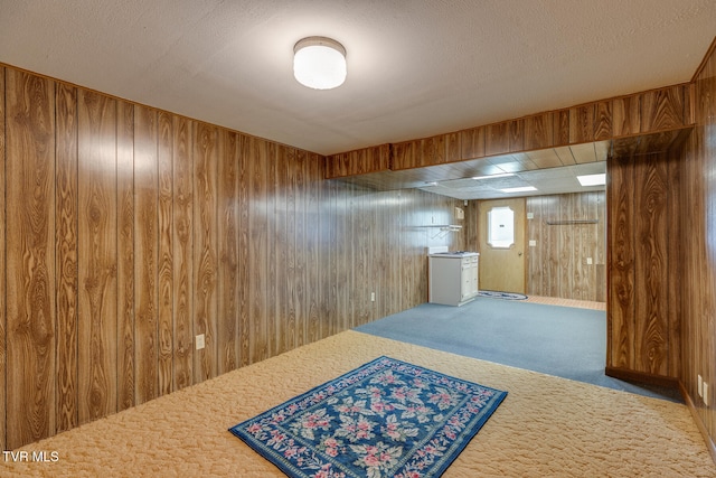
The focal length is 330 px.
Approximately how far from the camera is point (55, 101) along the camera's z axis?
2.07 m

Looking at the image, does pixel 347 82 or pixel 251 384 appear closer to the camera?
pixel 347 82

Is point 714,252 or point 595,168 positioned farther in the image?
point 595,168

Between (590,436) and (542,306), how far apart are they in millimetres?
4062

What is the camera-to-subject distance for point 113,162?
2.32m

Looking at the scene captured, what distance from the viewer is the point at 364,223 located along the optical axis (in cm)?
467

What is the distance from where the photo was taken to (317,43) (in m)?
1.59

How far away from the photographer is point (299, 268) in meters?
3.68

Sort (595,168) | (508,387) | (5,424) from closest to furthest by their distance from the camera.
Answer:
(5,424)
(508,387)
(595,168)

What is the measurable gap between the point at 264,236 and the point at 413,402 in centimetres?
200

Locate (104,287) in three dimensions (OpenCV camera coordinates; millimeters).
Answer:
(-1719, 326, 2268)

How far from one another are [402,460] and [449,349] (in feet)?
6.35

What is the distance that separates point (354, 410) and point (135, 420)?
4.76 feet

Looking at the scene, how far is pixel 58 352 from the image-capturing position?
207 centimetres

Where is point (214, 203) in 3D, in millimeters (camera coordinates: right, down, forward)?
(-1245, -310, 2896)

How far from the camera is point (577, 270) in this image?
636 cm

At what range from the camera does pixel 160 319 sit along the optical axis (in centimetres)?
255

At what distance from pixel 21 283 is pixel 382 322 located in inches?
147

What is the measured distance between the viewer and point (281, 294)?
11.5 ft

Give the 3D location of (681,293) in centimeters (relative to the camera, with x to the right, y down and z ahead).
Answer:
(249, 42, 257)

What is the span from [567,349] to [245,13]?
4046mm

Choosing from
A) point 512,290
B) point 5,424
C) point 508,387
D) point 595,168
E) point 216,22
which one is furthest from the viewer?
point 512,290

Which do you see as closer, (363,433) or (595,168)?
(363,433)
